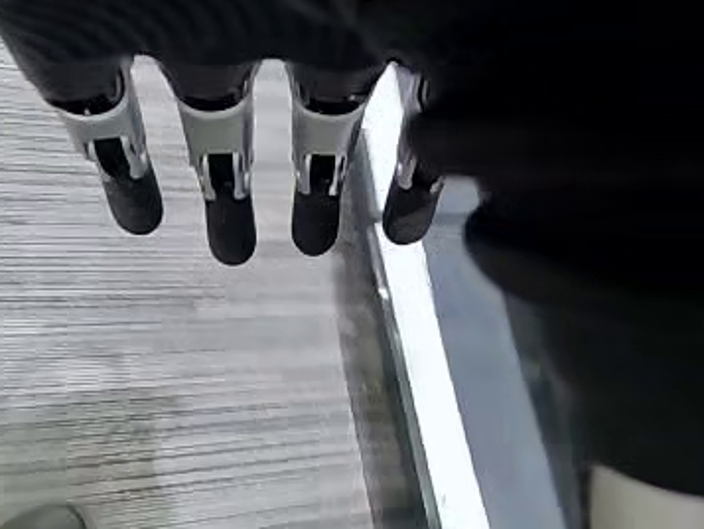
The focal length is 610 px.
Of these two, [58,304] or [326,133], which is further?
[58,304]

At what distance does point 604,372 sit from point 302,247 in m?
0.140

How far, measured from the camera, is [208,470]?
0.523m

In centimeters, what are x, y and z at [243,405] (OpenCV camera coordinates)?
(-10.1, 13.1, 55.7)

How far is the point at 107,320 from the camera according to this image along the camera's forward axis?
0.539m

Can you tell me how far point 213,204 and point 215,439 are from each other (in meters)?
0.410

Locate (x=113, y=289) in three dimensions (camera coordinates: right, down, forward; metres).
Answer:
(-0.222, 0.022, 0.552)

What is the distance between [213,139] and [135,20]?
0.221 feet

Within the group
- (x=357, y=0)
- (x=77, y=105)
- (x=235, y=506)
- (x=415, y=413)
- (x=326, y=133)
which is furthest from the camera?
(x=235, y=506)

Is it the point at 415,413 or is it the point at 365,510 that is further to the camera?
the point at 365,510

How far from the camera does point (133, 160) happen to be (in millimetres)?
143

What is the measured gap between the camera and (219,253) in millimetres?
199

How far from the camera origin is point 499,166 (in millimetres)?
68

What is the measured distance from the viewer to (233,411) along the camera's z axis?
0.552 metres

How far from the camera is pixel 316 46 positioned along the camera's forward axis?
8.3 centimetres

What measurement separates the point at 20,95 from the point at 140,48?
0.601 meters

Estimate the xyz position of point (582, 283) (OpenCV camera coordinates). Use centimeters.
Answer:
(2.3, 0.2, 6.6)

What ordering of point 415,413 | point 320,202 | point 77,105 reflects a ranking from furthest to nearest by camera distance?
point 415,413 > point 320,202 > point 77,105

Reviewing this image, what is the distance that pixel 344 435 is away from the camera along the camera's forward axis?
581 millimetres

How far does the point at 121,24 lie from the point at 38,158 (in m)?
0.568

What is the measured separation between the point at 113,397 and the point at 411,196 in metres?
0.435

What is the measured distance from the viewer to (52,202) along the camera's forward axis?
0.559 meters

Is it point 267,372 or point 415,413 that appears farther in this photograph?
point 267,372
